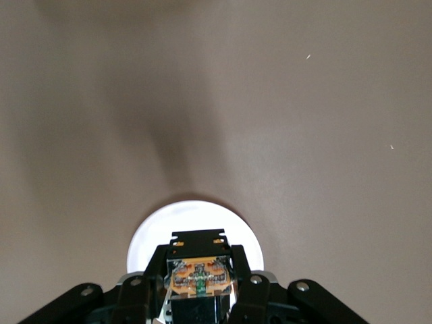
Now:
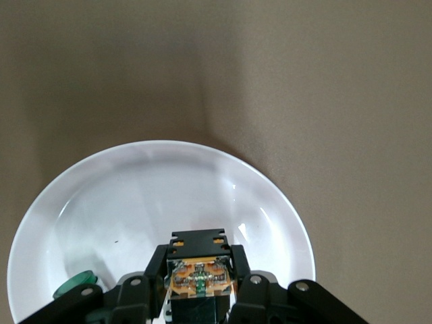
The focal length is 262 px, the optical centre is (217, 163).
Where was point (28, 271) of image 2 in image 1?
[134, 265]
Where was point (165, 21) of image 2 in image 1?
[180, 151]
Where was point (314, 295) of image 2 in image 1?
on the gripper
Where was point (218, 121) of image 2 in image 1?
[209, 189]
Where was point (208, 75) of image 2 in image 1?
[201, 170]
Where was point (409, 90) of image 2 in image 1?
[295, 162]
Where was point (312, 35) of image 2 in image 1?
[245, 146]
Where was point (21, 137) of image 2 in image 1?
[125, 207]
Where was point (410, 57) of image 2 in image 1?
[292, 148]
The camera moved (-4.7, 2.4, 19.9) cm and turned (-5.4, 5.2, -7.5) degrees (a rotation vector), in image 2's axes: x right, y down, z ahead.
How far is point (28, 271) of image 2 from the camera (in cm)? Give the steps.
In image 1: (134, 265)
Lens distortion: small
Corrected for the turn = (134, 265) rotated by (5.4, -5.2, 7.5) degrees = (99, 227)
Disparity in x = 99 − 28 = 71 px
Pixels from centre = 99 − 217 = -118 px
Depth = (focal length × move right − pixels from centre × move ahead) ÷ disparity = (262 × (-4.7) − (-118) × 19.9) ÷ 71 = (-1231.4 − (-2348.2)) ÷ 71 = 1116.8 ÷ 71 = 15.7 cm
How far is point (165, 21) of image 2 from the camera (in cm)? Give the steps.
In image 1: (180, 151)
Lens distortion: small
Corrected for the turn = (180, 151) rotated by (5.4, -5.2, 7.5) degrees = (159, 119)
Disparity in y = 119 − 21 = 98 px
Pixels from centre = 119 − 163 = -44 px
Depth = (focal length × move down − pixels from centre × move ahead) ÷ disparity = (262 × 2.4 − (-44) × 19.9) ÷ 98 = (628.8 − (-875.6)) ÷ 98 = 1504.4 ÷ 98 = 15.4 cm
